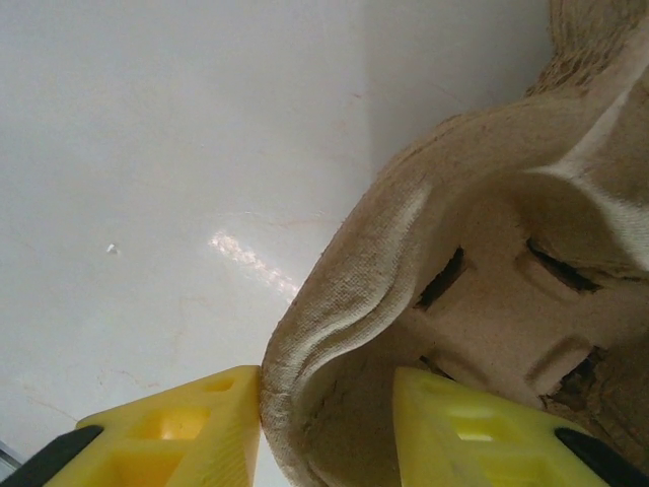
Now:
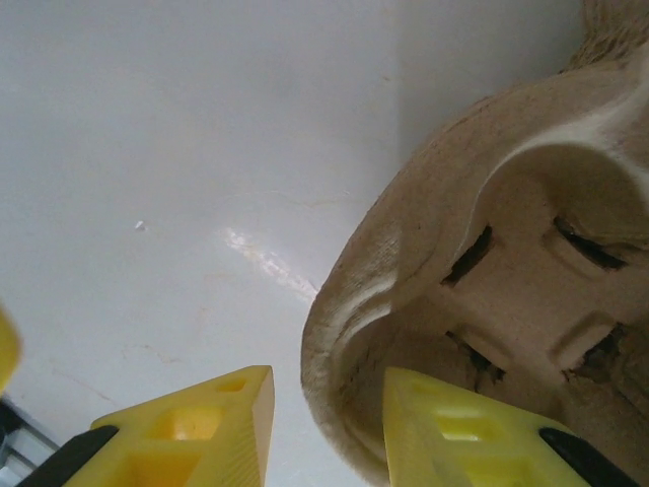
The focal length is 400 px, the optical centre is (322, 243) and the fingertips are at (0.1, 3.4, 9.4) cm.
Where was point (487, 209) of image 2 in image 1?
[457, 231]
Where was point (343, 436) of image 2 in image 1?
[306, 479]
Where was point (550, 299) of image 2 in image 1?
[525, 323]
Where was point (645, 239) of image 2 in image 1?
[617, 268]
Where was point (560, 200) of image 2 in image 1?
[531, 222]
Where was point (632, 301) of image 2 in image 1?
[608, 325]
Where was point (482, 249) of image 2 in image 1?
[454, 271]
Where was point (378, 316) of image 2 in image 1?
[339, 353]
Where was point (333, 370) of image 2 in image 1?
[293, 410]
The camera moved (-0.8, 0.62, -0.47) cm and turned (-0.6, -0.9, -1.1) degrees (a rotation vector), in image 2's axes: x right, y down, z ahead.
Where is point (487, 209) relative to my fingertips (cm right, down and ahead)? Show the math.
In image 1: (457, 231)
Lens distortion: small
With the camera's turn undone = (457, 231) rotated by (0.6, 0.9, 1.1) degrees = (464, 229)
Shift in x = 464 - 487 = -23 px
Pixels from centre = 464 - 322 = 142 px
Depth = (focal length · move right - pixels from centre · move ahead) / shift = (400 · (-0.8) - 142 · (-0.47)) / (-23) = (-320 - (-66.74)) / (-23) = -253.26 / (-23) = 11.0 cm
Right of the camera = (x - centre x) · depth / focal length = (487 - 322) · 11.0 / 400 = 4.5 cm
Down from the camera = (y - centre y) · depth / focal length = (209 - 243) · 11.0 / 400 = -0.9 cm
Offset = (right, down, depth) - fingertips = (4.5, -0.9, 11.0) - (0.1, 3.4, 9.4) = (4.4, -4.3, 1.6) cm
Between the fingers? no
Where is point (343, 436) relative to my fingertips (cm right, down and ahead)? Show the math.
In image 1: (306, 479)
Lens distortion: small
With the camera's turn undone = (306, 479) rotated by (0.6, 0.9, 1.1) degrees = (308, 473)
Shift in y = 473 - 436 = 37 px
Pixels from centre = 473 - 243 = 230 px
Depth = (focal length · move down - pixels from centre · move ahead) / shift = (400 · 0.62 - 230 · (-0.47)) / 37 = (248 - (-108.1)) / 37 = 356.1 / 37 = 9.6 cm
Right of the camera = (x - centre x) · depth / focal length = (343 - 322) · 9.6 / 400 = 0.5 cm
Down from the camera = (y - centre y) · depth / focal length = (436 - 243) · 9.6 / 400 = 4.6 cm
Offset = (right, down, depth) - fingertips = (0.5, 4.6, 9.6) - (0.1, 3.4, 9.4) = (0.4, 1.2, 0.2) cm
Between the fingers? maybe
